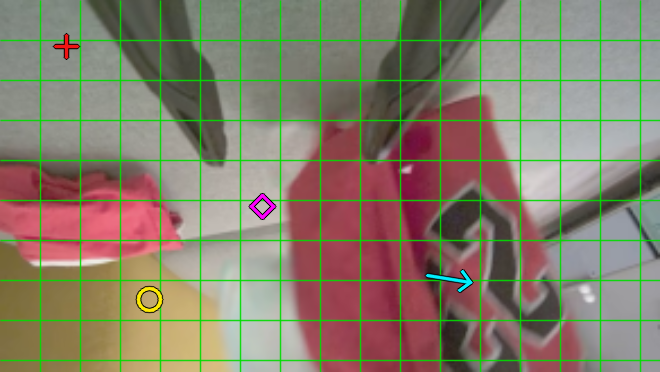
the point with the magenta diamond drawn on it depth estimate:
41.4 cm
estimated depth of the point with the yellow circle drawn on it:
65.3 cm
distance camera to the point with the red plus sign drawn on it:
17.7 cm
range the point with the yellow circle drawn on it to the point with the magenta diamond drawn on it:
41.9 cm
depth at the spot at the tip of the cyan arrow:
20.0 cm
